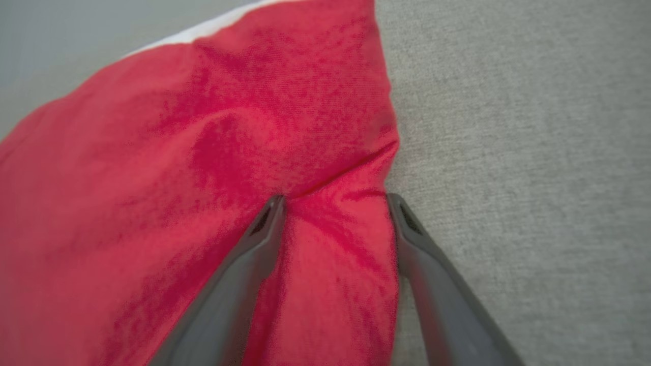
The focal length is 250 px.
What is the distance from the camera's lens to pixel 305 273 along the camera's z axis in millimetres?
88

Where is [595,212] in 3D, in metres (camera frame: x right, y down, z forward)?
(0.089, 0.010, 0.079)

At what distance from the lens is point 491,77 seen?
0.112m

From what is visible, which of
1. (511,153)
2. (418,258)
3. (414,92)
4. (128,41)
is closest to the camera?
(418,258)

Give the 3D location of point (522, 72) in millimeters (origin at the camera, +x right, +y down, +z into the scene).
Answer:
(88, -49, 109)

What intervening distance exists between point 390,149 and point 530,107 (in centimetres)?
6.1

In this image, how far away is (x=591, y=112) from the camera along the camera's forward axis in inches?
3.69

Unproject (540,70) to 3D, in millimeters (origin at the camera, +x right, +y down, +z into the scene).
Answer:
(95, -50, 108)

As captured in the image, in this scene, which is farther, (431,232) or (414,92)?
(414,92)

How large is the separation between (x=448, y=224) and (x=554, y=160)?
46 millimetres

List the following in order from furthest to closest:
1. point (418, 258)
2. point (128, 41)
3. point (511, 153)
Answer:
1. point (128, 41)
2. point (511, 153)
3. point (418, 258)

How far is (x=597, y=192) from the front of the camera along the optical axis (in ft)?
0.267

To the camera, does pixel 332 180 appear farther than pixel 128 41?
No

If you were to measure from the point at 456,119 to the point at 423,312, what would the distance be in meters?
0.078

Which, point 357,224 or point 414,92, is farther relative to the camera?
point 414,92

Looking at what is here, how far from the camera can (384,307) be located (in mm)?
78

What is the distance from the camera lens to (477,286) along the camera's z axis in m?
0.078

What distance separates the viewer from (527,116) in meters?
0.099

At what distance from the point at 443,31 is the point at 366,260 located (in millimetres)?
129

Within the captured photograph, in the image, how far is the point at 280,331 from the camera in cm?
8.1

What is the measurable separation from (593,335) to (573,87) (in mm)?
94

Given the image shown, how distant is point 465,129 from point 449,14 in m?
0.083

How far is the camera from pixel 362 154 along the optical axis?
98 millimetres
